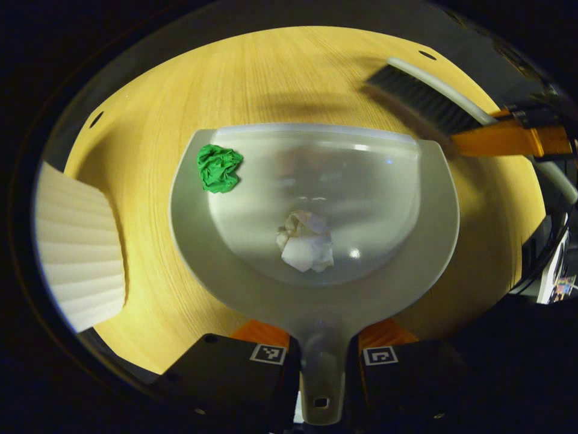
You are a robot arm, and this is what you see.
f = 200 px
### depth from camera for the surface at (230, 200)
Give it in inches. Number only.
6.6

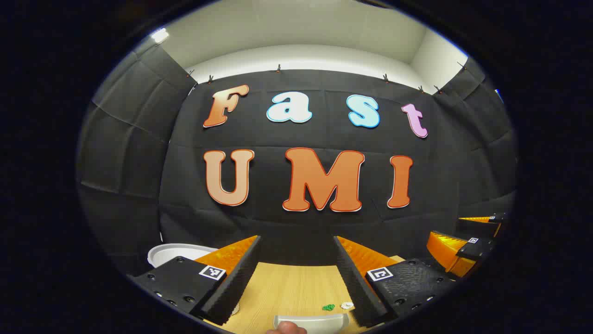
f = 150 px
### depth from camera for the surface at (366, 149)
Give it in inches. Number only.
24.5

